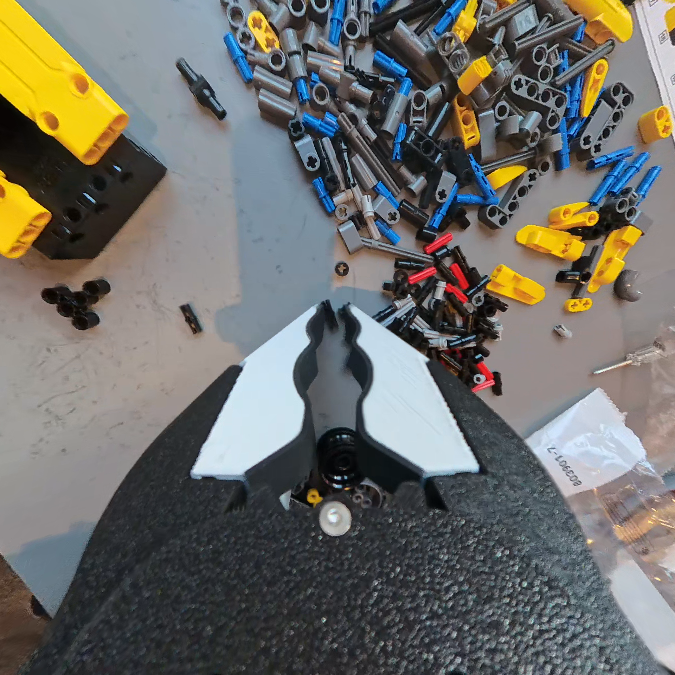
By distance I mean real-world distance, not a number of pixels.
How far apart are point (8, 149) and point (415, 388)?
0.164 m

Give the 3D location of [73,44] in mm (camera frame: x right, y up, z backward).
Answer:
(-106, 118, -114)

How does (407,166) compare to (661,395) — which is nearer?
(407,166)

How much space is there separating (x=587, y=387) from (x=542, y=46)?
0.653 ft

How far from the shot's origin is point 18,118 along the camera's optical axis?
99 millimetres

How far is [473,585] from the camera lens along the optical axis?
0.144ft

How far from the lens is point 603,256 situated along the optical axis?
0.553 feet

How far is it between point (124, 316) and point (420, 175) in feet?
0.543

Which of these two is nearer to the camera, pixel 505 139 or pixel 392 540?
pixel 392 540

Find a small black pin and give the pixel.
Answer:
[330, 313]

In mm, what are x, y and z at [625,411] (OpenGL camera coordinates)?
(208, -53, -204)

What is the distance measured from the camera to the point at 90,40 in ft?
0.376

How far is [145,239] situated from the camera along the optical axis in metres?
0.137

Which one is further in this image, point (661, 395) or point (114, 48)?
point (661, 395)

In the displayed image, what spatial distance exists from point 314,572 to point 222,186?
0.496ft

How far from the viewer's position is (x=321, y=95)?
12.6cm

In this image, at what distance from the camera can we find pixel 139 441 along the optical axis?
0.165 m

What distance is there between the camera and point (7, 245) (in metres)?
0.103
